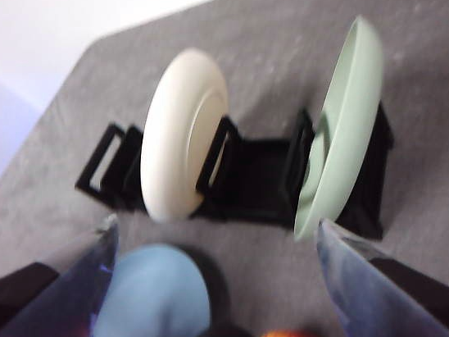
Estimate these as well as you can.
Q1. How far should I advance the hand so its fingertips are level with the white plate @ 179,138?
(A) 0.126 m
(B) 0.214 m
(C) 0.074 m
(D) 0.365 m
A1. (B)

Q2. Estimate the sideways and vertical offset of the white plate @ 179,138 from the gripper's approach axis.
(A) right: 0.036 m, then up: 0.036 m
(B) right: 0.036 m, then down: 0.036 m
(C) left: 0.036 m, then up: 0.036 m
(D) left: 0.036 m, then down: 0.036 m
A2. (D)

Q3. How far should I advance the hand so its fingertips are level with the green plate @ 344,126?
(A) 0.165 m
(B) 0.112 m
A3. (B)

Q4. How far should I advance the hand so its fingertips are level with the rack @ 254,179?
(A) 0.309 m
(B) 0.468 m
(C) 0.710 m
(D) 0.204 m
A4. (A)

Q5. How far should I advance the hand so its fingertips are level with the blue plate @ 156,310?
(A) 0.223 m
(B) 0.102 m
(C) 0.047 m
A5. (A)

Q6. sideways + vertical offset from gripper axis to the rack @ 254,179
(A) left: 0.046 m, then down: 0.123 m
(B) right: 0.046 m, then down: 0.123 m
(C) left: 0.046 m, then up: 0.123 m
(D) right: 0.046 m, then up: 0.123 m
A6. (B)

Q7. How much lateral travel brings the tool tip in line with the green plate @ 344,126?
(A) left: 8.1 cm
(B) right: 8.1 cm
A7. (B)

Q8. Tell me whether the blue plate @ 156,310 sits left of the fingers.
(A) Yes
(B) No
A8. (A)

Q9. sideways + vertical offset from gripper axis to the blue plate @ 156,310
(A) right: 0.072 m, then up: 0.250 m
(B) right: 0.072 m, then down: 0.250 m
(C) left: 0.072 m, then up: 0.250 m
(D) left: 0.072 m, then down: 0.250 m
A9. (D)

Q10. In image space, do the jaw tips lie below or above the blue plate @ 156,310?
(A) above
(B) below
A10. (A)

